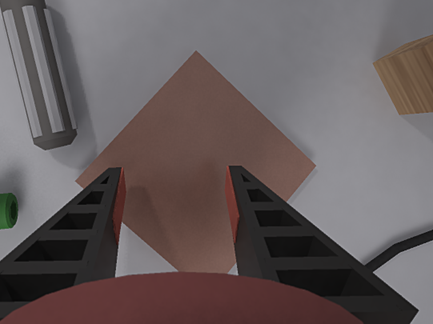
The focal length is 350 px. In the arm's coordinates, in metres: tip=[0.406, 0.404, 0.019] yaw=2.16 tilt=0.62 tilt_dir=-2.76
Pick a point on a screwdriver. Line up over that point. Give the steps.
Screwdriver: at (36, 59)
Where the gripper would land if it went straight down: (170, 175)
Offset right in the picture ≈ -0.047 m
Offset up in the picture ≈ 0.041 m
Picture right, in the arm's axes = (cos(yaw), sin(yaw)) = (cos(2.16), sin(2.16)) = (-0.556, 0.831)
Picture up, in the arm's axes = (-sin(yaw), cos(yaw)) = (-0.831, -0.556)
Move = offset right × picture right + offset up × picture up = -0.047 × (-0.556, 0.831) + 0.041 × (-0.831, -0.556) = (-0.008, -0.062) m
Goal = tip + move = (0.406, 0.404) + (-0.008, -0.062) = (0.398, 0.342) m
Length of the move = √((-0.008)² + (-0.062)²) = 0.063 m
Lined up already (within 0.02 m)? 0.063 ≥ 0.02, so no
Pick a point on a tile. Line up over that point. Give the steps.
Tile: at (192, 165)
Where the gripper would land if it went straight down: (170, 175)
Offset right in the picture ≈ 0.009 m
Offset up in the picture ≈ 0.004 m
Picture right, in the arm's axes = (cos(yaw), sin(yaw)) = (cos(2.16), sin(2.16)) = (-0.556, 0.831)
Picture up, in the arm's axes = (-sin(yaw), cos(yaw)) = (-0.831, -0.556)
Move = offset right × picture right + offset up × picture up = 0.009 × (-0.556, 0.831) + 0.004 × (-0.831, -0.556) = (-0.008, 0.005) m
Goal = tip + move = (0.406, 0.404) + (-0.008, 0.005) = (0.398, 0.409) m
Length of the move = √((-0.008)² + 0.005²) = 0.009 m
Lined up already (within 0.02 m)? 0.009 < 0.02, so yes
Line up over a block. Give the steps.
Block: at (409, 76)
Where the gripper would land if it went straight down: (170, 175)
Offset right in the picture ≈ 0.095 m
Offset up in the picture ≈ 0.038 m
Picture right, in the arm's axes = (cos(yaw), sin(yaw)) = (cos(2.16), sin(2.16)) = (-0.556, 0.831)
Picture up, in the arm's axes = (-sin(yaw), cos(yaw)) = (-0.831, -0.556)
Move = offset right × picture right + offset up × picture up = 0.095 × (-0.556, 0.831) + 0.038 × (-0.831, -0.556) = (-0.084, 0.058) m
Goal = tip + move = (0.406, 0.404) + (-0.084, 0.058) = (0.322, 0.462) m
Length of the move = √((-0.084)² + 0.058²) = 0.102 m
Lined up already (within 0.02 m)? 0.102 ≥ 0.02, so no
